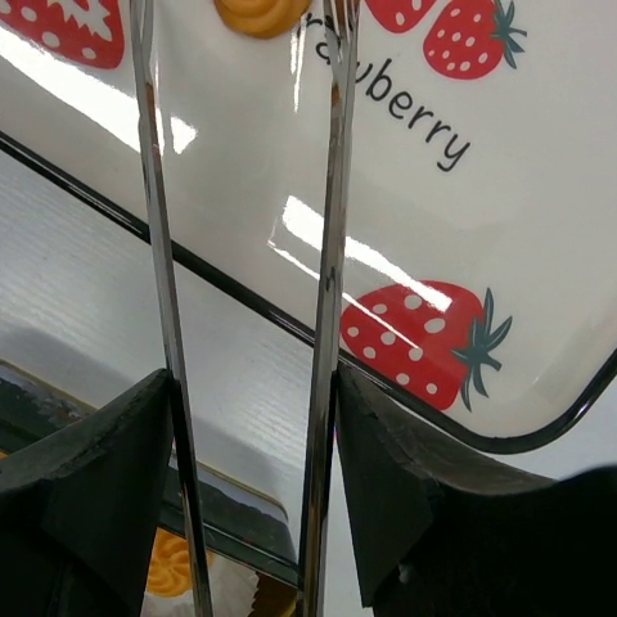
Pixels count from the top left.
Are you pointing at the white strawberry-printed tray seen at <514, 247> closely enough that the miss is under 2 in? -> no
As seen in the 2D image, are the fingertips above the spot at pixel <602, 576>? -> yes
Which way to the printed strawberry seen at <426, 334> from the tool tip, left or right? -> right
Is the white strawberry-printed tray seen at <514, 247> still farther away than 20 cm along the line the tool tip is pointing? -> no
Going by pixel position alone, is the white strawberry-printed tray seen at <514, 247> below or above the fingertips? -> above
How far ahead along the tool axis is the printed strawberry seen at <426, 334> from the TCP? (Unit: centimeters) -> 6
